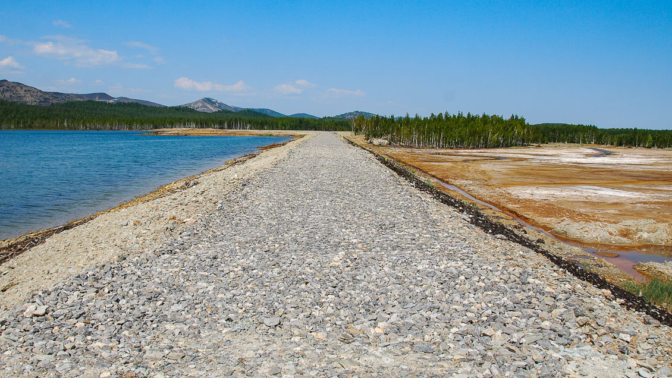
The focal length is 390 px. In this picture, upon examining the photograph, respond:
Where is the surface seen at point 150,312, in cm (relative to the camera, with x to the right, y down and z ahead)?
(-371, 247, 767)

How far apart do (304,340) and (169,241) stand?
6936mm

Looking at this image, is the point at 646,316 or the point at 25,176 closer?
the point at 646,316

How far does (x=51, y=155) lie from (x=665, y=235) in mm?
67071

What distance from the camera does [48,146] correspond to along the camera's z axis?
241 feet

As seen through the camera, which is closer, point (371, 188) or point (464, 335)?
point (464, 335)

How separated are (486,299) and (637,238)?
486 inches

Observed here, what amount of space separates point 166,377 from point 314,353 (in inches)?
90.7

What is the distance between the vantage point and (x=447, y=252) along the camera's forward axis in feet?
37.7

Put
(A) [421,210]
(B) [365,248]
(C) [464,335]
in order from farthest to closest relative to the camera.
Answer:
(A) [421,210], (B) [365,248], (C) [464,335]

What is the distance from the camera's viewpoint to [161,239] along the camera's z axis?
12.2m

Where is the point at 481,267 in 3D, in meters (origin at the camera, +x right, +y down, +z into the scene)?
(3.87, 2.10, 10.30)

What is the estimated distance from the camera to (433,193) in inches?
947

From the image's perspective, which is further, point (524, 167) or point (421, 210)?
point (524, 167)

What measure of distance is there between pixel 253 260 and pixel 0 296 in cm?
574

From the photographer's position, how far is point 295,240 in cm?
1237

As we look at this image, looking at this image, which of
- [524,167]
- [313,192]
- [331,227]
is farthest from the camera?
[524,167]

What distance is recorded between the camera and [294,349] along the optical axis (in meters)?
6.55

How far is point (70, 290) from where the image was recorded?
840cm

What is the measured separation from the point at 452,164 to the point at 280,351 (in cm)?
4699

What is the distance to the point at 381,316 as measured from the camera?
7785 mm

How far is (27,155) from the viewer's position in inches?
2122

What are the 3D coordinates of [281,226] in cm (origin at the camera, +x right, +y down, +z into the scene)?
(-197, 137, 1394)
